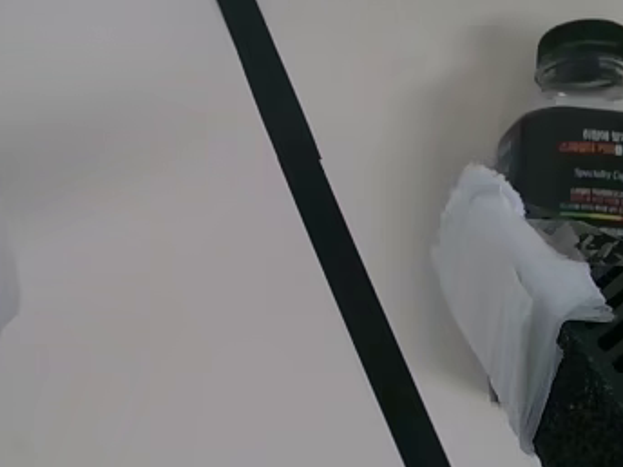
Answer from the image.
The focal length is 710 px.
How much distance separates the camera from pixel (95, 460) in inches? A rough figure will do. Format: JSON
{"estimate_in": 13}
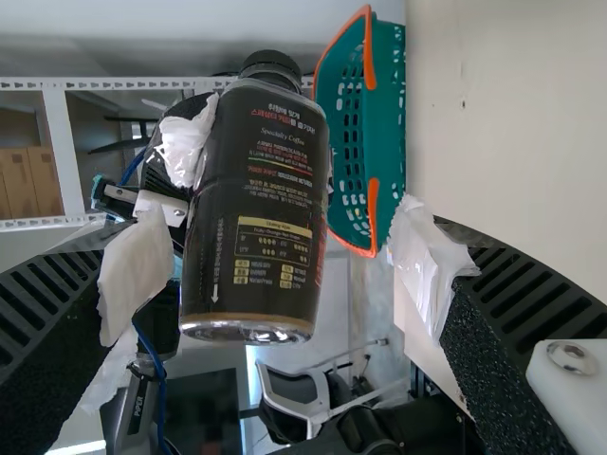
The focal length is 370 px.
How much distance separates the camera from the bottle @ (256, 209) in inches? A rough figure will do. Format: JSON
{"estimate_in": 6}
